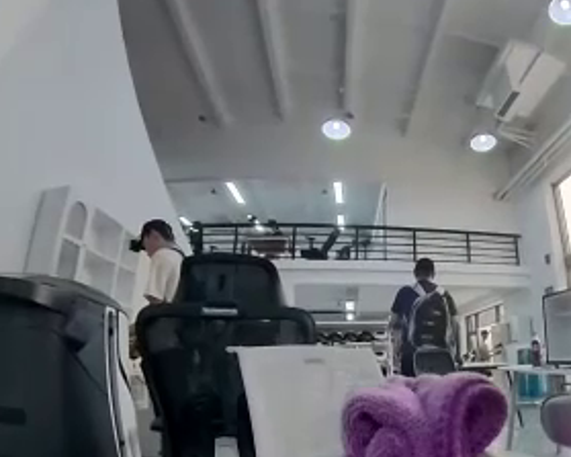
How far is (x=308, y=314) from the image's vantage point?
0.902 metres

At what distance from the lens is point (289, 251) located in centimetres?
639.1

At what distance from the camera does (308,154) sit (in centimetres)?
673.9

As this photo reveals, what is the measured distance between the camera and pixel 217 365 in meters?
0.842

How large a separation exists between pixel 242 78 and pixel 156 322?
6.095m

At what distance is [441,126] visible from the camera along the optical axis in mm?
5832

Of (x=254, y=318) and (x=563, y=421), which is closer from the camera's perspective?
(x=563, y=421)

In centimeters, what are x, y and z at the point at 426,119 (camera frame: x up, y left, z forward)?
(231.0, -264.5, 582.9)

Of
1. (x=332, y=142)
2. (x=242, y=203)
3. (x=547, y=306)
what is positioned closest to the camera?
(x=547, y=306)

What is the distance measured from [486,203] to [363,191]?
2.734 m

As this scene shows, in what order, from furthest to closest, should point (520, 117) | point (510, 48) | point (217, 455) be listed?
point (520, 117), point (510, 48), point (217, 455)

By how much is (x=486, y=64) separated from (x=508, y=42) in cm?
106.3

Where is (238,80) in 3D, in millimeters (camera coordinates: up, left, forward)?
(2775, 997, 6179)

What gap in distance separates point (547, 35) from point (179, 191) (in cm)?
753.2

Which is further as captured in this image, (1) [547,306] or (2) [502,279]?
(2) [502,279]

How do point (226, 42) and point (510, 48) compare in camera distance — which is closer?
point (510, 48)

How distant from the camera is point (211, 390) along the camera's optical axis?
0.834 metres

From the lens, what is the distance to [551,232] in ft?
14.313

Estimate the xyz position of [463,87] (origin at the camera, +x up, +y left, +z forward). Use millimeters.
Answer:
(2792, -2993, 5019)

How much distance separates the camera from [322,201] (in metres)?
7.225

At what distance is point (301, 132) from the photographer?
6.810 meters

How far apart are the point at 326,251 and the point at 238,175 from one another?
7.874 ft

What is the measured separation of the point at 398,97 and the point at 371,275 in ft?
11.571
